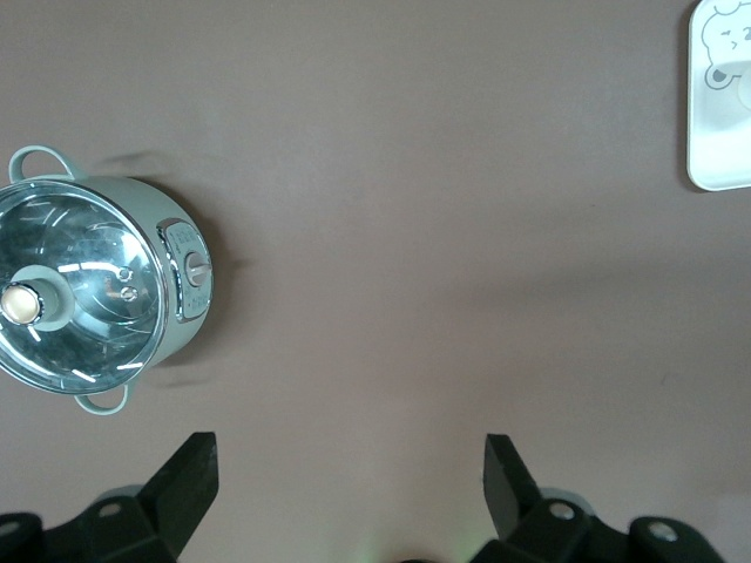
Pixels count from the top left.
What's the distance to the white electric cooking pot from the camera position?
approx. 526 millimetres
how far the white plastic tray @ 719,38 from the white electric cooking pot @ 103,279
approx. 762 millimetres
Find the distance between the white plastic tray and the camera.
approx. 517 millimetres
